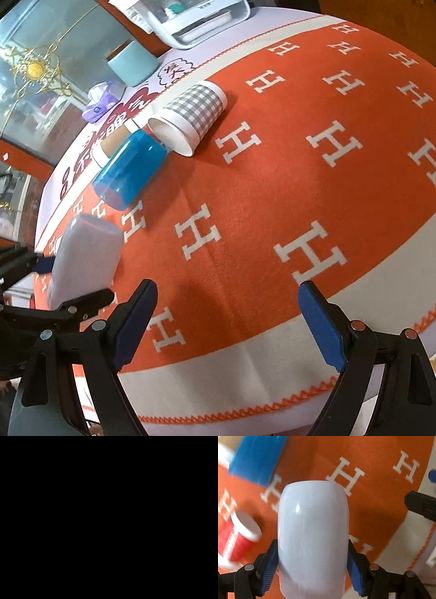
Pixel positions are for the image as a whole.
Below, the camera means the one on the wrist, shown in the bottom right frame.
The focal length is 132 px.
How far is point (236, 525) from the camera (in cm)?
15.6
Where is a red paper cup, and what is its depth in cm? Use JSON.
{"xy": [234, 540], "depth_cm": 15.4}
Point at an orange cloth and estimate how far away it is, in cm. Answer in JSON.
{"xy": [369, 442], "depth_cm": 18.8}
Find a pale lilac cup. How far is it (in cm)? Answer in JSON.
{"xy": [312, 540], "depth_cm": 8.2}
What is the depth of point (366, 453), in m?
0.188
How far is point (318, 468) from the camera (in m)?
0.197
